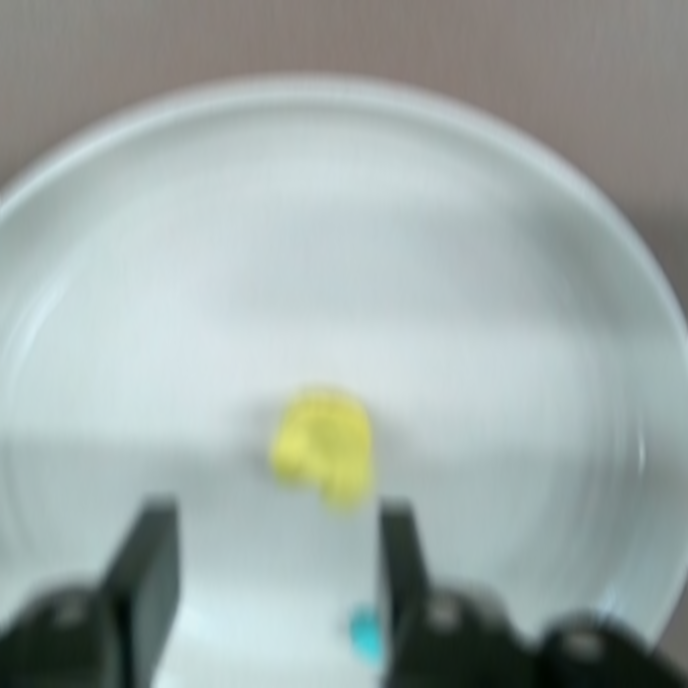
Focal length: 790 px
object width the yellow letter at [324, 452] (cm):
2.8
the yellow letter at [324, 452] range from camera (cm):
20.3
